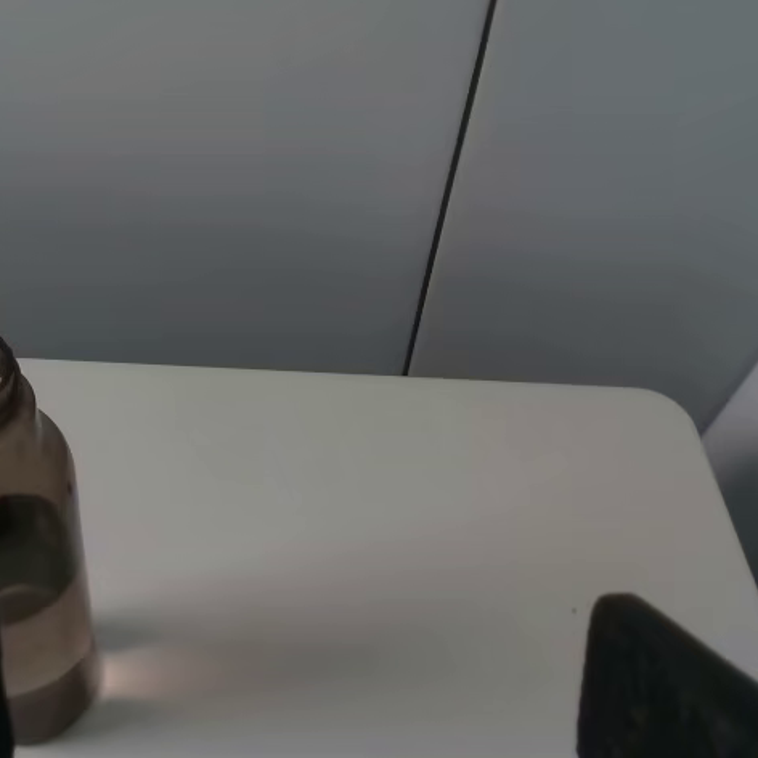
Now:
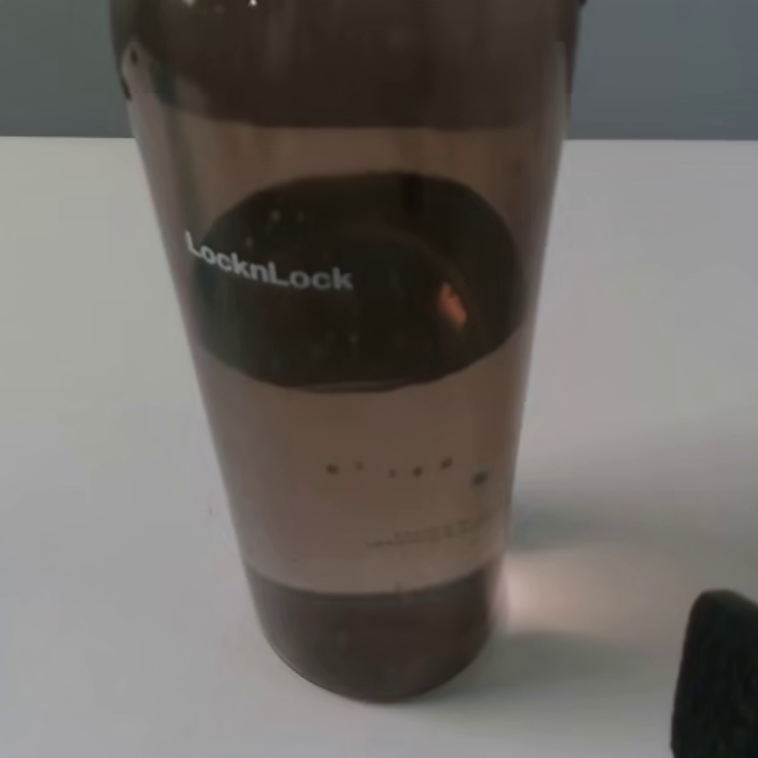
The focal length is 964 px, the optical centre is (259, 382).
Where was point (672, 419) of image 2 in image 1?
[207, 565]
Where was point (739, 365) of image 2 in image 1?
[248, 528]
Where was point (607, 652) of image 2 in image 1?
[152, 705]
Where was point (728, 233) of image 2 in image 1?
[259, 438]
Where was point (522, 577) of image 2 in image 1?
[116, 665]
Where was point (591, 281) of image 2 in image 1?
[179, 471]
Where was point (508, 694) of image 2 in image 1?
[98, 733]
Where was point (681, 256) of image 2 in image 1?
[231, 453]
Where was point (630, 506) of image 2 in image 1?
[176, 620]
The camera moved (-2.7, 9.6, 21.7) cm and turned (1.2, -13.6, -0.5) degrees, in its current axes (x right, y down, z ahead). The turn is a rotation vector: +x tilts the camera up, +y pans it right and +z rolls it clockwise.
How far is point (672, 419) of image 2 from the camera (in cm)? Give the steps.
Match in image 1: (207, 565)
Lens distortion: small
Without the rotation = (207, 565) rotated by (-1.2, 13.6, 0.5) degrees = (436, 590)
Shift in x = 436 − 672 = -236 px
Pixels from centre = 436 − 259 = 177 px
Depth = (focal length × move right − pixels from centre × move ahead) / shift = (964 × (-2.7) − 177 × 21.7) / (-236) = (-2602.8 − 3840.9) / (-236) = -6443.7 / (-236) = 27.3 cm
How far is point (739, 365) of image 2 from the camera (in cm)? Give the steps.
Match in image 1: (248, 528)
Lens distortion: small
Without the rotation = (248, 528) rotated by (-1.2, 13.6, 0.5) degrees = (480, 554)
Shift in x = 480 − 739 = -259 px
Pixels from centre = 480 − 259 = 221 px
Depth = (focal length × move right − pixels from centre × move ahead) / shift = (964 × (-2.7) − 221 × 21.7) / (-259) = (-2602.8 − 4795.7) / (-259) = -7398.5 / (-259) = 28.6 cm
